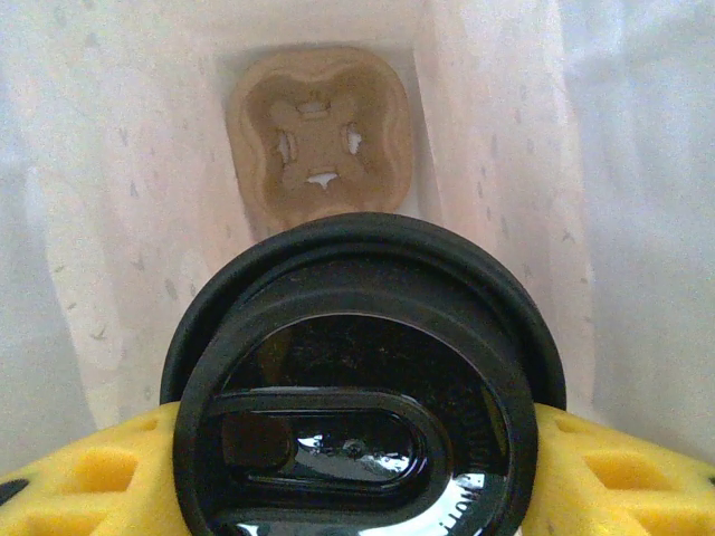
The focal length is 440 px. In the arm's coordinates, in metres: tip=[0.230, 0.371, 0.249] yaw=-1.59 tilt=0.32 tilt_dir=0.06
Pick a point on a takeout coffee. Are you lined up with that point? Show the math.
Takeout coffee: pixel (358, 369)
Where the gripper would land: (363, 428)
Error right in the image ≈ -0.001 m
Error up in the image ≈ 0.018 m
Image right, in the arm's axes = (cos(yaw), sin(yaw)) = (cos(-1.59), sin(-1.59)) = (-0.019, -1.000)
Image up, in the arm's axes = (-sin(yaw), cos(yaw)) = (1.000, -0.019)
Move = error right × image right + error up × image up = -0.001 × (-0.019, -1.000) + 0.018 × (1.000, -0.019) = (0.018, 0.001) m
New position = tip + move = (0.230, 0.371) + (0.018, 0.001) = (0.248, 0.372) m
Length of the move = √(0.018² + 0.001²) = 0.018 m
Lined up (within 0.02 m)? 0.018 < 0.02, so yes
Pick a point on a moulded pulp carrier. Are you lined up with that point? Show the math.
Moulded pulp carrier: pixel (318, 128)
Where the gripper would land: (363, 428)
Error right in the image ≈ -0.036 m
Error up in the image ≈ 0.098 m
Image right, in the arm's axes = (cos(yaw), sin(yaw)) = (cos(-1.59), sin(-1.59)) = (-0.019, -1.000)
Image up, in the arm's axes = (-sin(yaw), cos(yaw)) = (1.000, -0.019)
Move = error right × image right + error up × image up = -0.036 × (-0.019, -1.000) + 0.098 × (1.000, -0.019) = (0.099, 0.034) m
New position = tip + move = (0.230, 0.371) + (0.099, 0.034) = (0.329, 0.405) m
Length of the move = √(0.099² + 0.034²) = 0.105 m
Lined up (within 0.02 m)? 0.105 ≥ 0.02, so no
